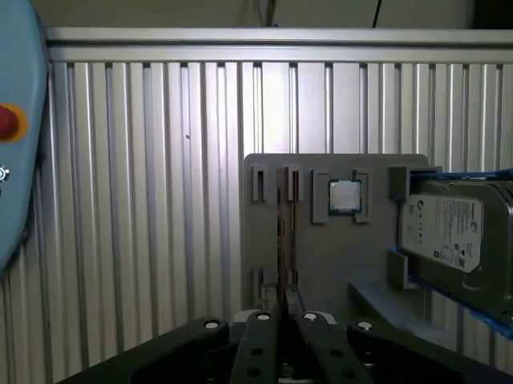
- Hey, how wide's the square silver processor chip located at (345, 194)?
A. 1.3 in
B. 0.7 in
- A
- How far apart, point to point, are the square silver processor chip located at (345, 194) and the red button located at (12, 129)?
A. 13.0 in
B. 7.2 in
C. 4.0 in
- A
